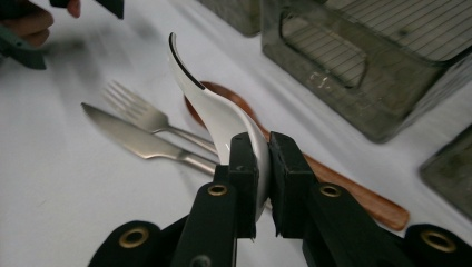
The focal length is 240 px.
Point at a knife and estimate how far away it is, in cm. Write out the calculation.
Location: (146, 145)
Opposite edges: (139, 156), (149, 134)
Span in the image = sqrt((149 - 139)**2 + (156 - 134)**2) = 24 px
Actual span ~ 2.0 cm
Depth = focal length * actual span / span in the image = 240 * 2.0 / 24 = 20.0 cm
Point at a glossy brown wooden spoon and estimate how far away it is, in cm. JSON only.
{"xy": [385, 211], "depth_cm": 14.7}
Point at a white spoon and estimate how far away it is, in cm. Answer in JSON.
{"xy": [228, 121], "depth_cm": 10.8}
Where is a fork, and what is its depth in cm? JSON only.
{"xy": [135, 108], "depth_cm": 22.8}
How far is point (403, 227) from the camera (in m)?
0.14
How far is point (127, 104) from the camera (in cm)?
23.4
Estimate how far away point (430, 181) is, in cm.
15.6
